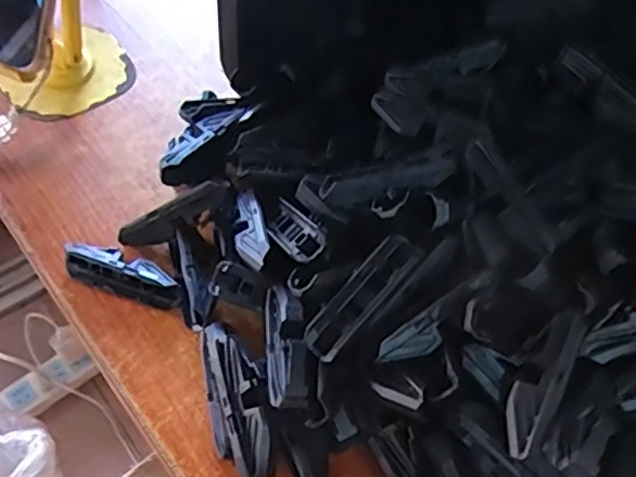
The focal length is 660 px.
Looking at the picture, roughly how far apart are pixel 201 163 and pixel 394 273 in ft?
0.49

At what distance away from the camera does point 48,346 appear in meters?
0.93

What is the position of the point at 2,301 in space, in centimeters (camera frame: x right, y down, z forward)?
(-48.4, 9.7, 101.1)

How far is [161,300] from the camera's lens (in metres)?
0.39

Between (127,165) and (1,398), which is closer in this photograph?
(127,165)

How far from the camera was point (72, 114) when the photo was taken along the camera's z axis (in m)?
0.47

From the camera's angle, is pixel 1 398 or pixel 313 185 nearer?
pixel 313 185

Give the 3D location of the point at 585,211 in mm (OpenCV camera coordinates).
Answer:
(146, -15, 360)

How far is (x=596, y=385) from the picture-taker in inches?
11.80

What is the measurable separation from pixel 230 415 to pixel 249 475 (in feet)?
0.10

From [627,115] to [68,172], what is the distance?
1.140 feet

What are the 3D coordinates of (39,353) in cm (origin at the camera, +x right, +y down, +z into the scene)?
(-39.1, 16.2, 92.4)

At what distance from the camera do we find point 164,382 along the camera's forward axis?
361 mm

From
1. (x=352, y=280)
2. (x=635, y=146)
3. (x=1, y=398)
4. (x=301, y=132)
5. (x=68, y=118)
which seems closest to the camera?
(x=352, y=280)

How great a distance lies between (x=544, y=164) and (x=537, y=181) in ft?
0.06

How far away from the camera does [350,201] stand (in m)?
0.35

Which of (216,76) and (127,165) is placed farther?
(216,76)

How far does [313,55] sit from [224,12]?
0.07 metres

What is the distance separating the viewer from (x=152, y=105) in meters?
0.48

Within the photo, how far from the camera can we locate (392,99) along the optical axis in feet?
1.29

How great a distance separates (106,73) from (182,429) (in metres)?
0.28

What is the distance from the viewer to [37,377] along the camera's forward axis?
0.92 metres

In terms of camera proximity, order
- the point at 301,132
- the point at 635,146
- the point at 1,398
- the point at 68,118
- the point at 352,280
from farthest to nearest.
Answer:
the point at 1,398 → the point at 68,118 → the point at 301,132 → the point at 635,146 → the point at 352,280
